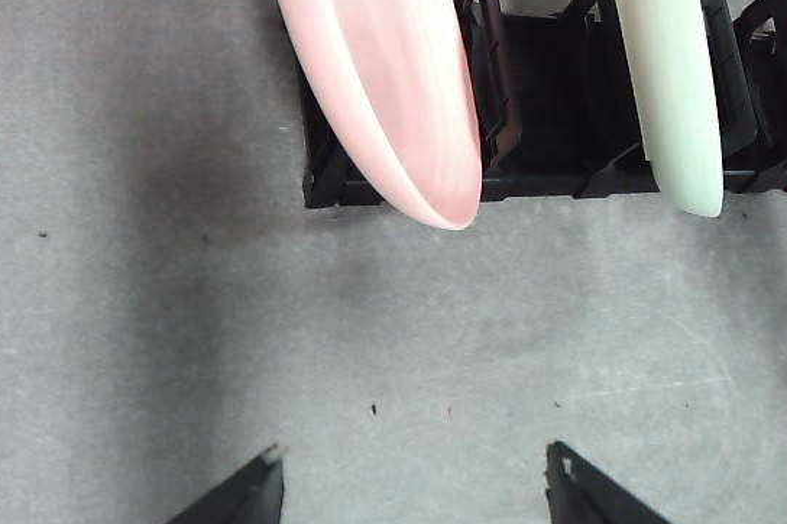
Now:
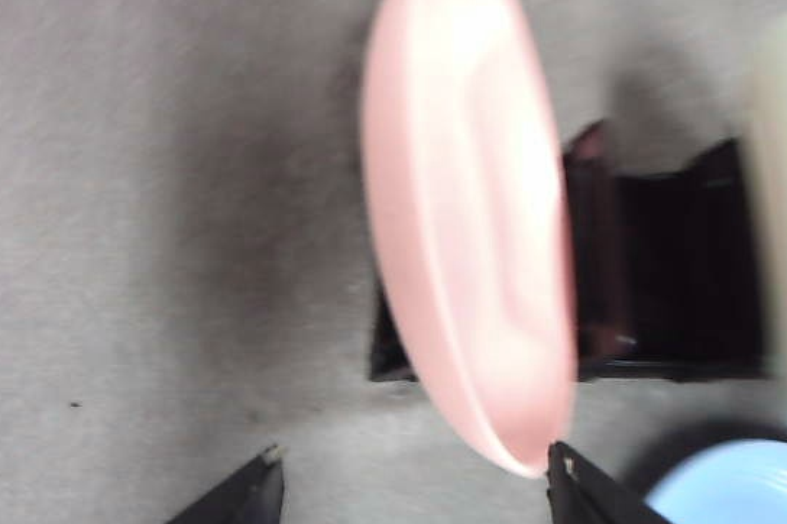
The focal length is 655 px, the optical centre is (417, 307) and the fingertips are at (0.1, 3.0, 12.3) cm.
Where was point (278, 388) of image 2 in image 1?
[224, 216]
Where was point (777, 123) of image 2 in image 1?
out of view
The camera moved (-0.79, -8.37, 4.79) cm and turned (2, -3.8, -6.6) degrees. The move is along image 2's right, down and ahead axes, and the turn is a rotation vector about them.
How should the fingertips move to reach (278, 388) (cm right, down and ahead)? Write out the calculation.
In image 1: (224, 216)
Lens distortion: small
Corrected for the turn = (224, 216) rotated by (-2, 3.8, 6.6) degrees = (281, 222)
Parallax in y = 222 - 388 = -166 px
Pixels from centre = 222 - 307 = -85 px
Depth = (focal length × move down - pixels from centre × move ahead) / parallax = (655 × (-8.37) - (-85) × 4.79) / (-166) = (-5482.35 - (-407.15)) / (-166) = -5075.2 / (-166) = 30.6 cm
Right of the camera = (x - centre x) × depth / focal length = (278 - 417) × 30.6 / 655 = -6.5 cm
Down from the camera = (y - centre y) × depth / focal length = (388 - 307) × 30.6 / 655 = 3.8 cm
From the fingertips = (right, down, depth) - fingertips = (-6.5, 3.8, 30.6) - (0.1, 3.0, 12.3) = (-6.6, 0.8, 18.3) cm
Between the fingers? no
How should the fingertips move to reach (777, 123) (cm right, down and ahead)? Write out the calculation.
In image 1: out of view, so can't triangulate
Estimated depth ≈ 25.3 cm
Right of the camera ≈ 13.8 cm
Down from the camera ≈ -7.0 cm
From the fingertips = (right, down, depth) - fingertips = (13.8, -7.0, 25.3) - (0.1, 3.0, 12.3) = (13.7, -10.0, 13.0) cm
Between the fingers? no
